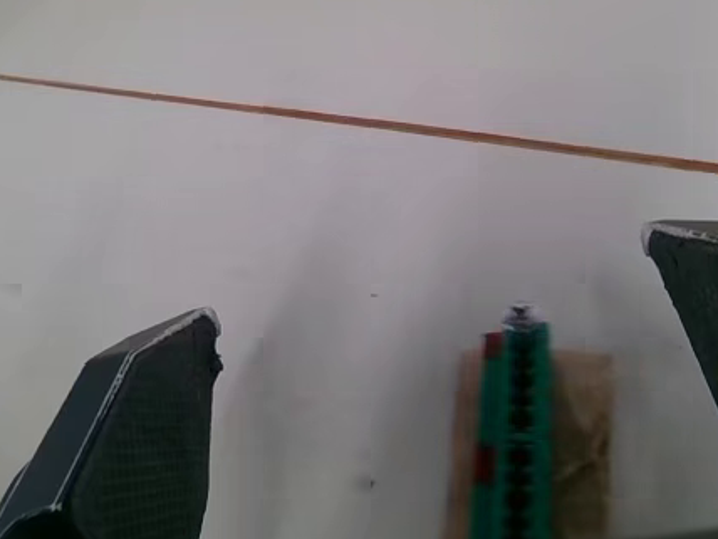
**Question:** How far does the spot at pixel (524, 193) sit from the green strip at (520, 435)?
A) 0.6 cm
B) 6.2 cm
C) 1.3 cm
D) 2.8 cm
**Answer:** B)

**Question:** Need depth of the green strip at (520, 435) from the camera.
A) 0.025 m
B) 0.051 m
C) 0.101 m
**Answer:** C)

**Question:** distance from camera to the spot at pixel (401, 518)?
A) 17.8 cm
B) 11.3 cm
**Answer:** B)

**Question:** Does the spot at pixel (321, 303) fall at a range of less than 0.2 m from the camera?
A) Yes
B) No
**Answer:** A)

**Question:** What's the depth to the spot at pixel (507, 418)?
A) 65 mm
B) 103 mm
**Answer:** B)

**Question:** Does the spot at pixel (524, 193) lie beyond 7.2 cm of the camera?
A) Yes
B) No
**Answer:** A)

